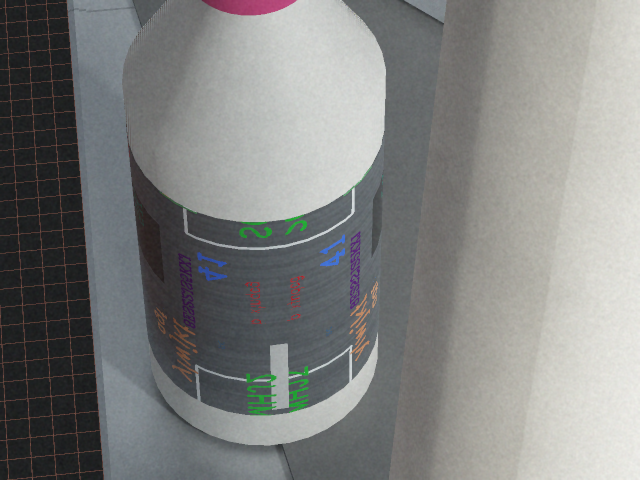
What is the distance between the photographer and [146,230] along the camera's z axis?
611mm

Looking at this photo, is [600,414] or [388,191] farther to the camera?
[388,191]

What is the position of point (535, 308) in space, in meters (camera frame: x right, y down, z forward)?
(0.030, 0.010, 0.341)

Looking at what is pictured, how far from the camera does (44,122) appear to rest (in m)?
1.583

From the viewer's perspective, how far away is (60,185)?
155.1 centimetres

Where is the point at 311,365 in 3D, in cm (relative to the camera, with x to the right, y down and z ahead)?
(-0.2, 3.3, 63.6)

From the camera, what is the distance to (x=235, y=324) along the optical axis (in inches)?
24.29

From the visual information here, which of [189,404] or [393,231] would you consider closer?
[189,404]

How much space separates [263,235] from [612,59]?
0.921ft

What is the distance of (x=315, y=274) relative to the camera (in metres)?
0.605

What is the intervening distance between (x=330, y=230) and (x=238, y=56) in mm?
58

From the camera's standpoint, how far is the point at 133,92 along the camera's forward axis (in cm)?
58.0

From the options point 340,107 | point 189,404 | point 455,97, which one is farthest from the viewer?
point 189,404

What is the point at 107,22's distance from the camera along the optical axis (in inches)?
29.83

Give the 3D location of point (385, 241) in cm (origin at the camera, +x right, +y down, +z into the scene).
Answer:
(1.9, 0.0, 70.3)

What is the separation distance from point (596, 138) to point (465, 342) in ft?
0.161

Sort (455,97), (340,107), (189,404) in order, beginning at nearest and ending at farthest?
(455,97) < (340,107) < (189,404)

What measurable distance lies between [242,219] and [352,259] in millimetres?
42

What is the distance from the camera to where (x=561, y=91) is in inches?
12.54

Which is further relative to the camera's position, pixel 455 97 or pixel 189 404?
pixel 189 404

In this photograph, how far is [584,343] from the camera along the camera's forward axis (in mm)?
341

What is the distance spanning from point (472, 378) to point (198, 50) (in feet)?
0.714

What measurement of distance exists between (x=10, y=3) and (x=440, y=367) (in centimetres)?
131.3
